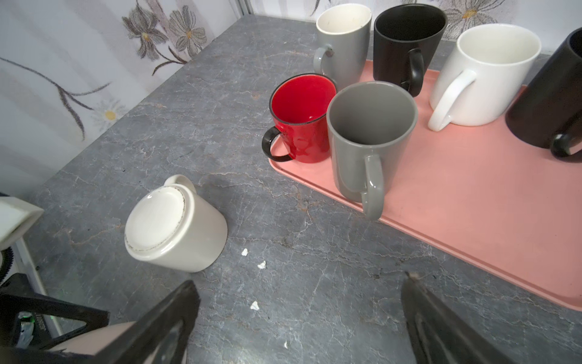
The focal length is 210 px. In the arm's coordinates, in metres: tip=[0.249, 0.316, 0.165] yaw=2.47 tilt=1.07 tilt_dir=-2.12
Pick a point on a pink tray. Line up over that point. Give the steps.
Pink tray: at (472, 220)
Where the gripper would land: (328, 308)
Gap right in the image: about 0.170 m
Gap up in the image: about 0.077 m
Image right, in the arm's axes = (cos(yaw), sin(yaw)) = (cos(2.47), sin(2.47)) = (-0.783, 0.622)
Image up, in the arm's axes = (-sin(yaw), cos(yaw)) = (-0.622, -0.783)
Move = gap right * image right + gap up * image up = 0.170 * (-0.783, 0.622) + 0.077 * (-0.622, -0.783) = (-0.181, 0.045) m
Target = tip + move = (0.249, 0.316) + (-0.181, 0.045) = (0.068, 0.361) m
Length of the move = sqrt((-0.181)^2 + 0.045^2) = 0.187 m
Already lined up (within 0.02 m)? 0.187 >= 0.02, so no
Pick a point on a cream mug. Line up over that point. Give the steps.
Cream mug: at (170, 227)
Where the gripper would land: (328, 308)
Gap right in the image: about -0.151 m
Gap up in the image: about 0.066 m
Image right, in the arm's axes = (cos(yaw), sin(yaw)) = (cos(2.47), sin(2.47)) = (-0.783, 0.622)
Image up, in the arm's axes = (-sin(yaw), cos(yaw)) = (-0.622, -0.783)
Move = gap right * image right + gap up * image up = -0.151 * (-0.783, 0.622) + 0.066 * (-0.622, -0.783) = (0.077, -0.146) m
Target = tip + move = (0.249, 0.316) + (0.077, -0.146) = (0.326, 0.170) m
Length of the move = sqrt(0.077^2 + (-0.146)^2) = 0.165 m
Already lined up (within 0.02 m)? 0.165 >= 0.02, so no
